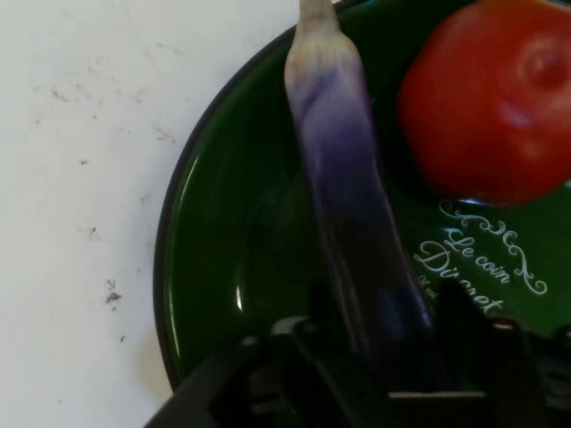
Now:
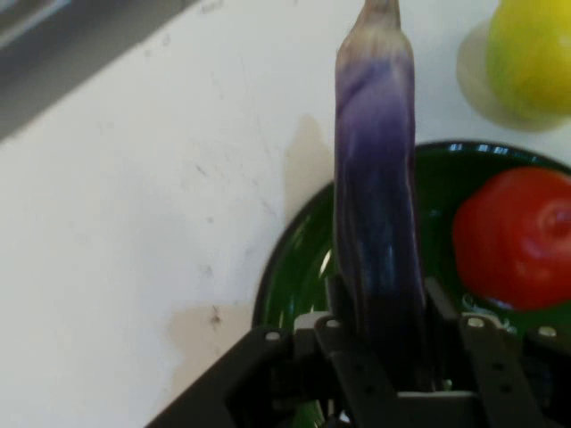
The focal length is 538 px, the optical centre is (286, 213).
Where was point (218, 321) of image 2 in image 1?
[117, 298]
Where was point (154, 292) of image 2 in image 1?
[26, 276]
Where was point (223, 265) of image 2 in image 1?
[112, 221]
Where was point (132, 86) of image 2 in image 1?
out of view
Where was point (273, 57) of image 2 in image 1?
out of view
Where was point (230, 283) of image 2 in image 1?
[126, 243]
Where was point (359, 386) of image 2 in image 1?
on the gripper
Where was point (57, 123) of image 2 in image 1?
out of view
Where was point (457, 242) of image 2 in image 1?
[412, 129]
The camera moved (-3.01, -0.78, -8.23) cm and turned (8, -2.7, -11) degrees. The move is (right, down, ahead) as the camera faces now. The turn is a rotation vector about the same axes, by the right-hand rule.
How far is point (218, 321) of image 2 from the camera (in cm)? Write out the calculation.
Match in image 1: (117, 298)
Lens distortion: small
With the camera's turn undone = (117, 298) rotated by (-8, 2.7, 11) degrees = (120, 343)
Shift in x = 120 - 218 = -98 px
Pixels from centre = 120 - 286 = -166 px
Depth = (focal length * move right - pixels from centre * move ahead) / shift = (538 * (-3.01) - (-166) * (-8.23)) / (-98) = (-1619.38 - 1366.18) / (-98) = -2985.56 / (-98) = 30.5 cm
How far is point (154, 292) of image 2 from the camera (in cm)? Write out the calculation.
Match in image 1: (26, 276)
Lens distortion: small
With the camera's turn undone = (26, 276) rotated by (-8, 2.7, 11) degrees = (37, 302)
Shift in x = 37 - 154 = -117 px
Pixels from centre = 37 - 286 = -249 px
Depth = (focal length * move right - pixels from centre * move ahead) / shift = (538 * (-3.01) - (-249) * (-8.23)) / (-117) = (-1619.38 - 2049.27) / (-117) = -3668.65 / (-117) = 31.4 cm
